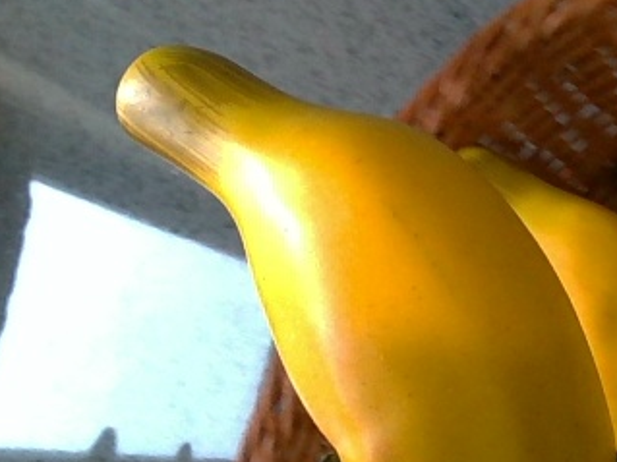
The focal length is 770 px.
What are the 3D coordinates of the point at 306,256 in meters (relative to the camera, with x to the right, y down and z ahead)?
(0.000, 0.003, 0.092)

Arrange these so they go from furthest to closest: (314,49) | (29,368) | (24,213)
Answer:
(24,213)
(29,368)
(314,49)

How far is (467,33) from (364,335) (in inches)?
9.60

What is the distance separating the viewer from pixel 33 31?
471mm

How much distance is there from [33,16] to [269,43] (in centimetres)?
18.1

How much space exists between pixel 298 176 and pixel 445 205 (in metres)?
0.018

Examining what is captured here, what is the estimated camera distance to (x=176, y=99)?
4.40 inches

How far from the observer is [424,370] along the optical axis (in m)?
0.083

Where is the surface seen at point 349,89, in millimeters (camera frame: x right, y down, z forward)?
(18, -58, 330)

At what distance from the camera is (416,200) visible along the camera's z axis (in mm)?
91

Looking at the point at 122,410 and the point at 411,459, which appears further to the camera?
the point at 122,410

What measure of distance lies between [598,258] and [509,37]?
0.233 ft

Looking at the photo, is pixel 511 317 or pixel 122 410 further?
pixel 122 410

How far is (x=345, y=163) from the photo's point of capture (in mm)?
95

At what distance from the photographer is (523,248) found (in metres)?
0.092

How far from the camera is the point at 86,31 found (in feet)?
1.456

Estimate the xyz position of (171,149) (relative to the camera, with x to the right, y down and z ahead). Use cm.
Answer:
(-1.9, -1.1, 11.5)

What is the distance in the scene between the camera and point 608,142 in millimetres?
235

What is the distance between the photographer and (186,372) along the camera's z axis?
336mm

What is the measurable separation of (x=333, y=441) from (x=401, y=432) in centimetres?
1.1

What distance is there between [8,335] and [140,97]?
32.4 centimetres

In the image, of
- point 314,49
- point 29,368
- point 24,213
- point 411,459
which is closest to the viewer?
point 411,459
